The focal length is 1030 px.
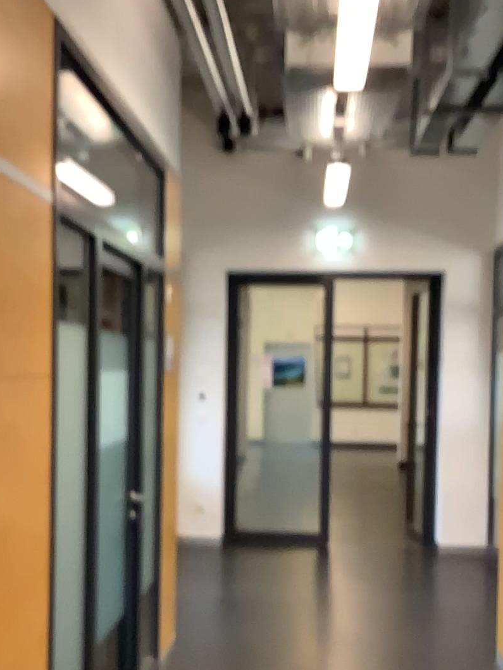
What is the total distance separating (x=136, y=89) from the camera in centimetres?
416

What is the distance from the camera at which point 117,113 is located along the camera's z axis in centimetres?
398

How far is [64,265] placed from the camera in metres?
3.76

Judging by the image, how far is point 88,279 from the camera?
157 inches
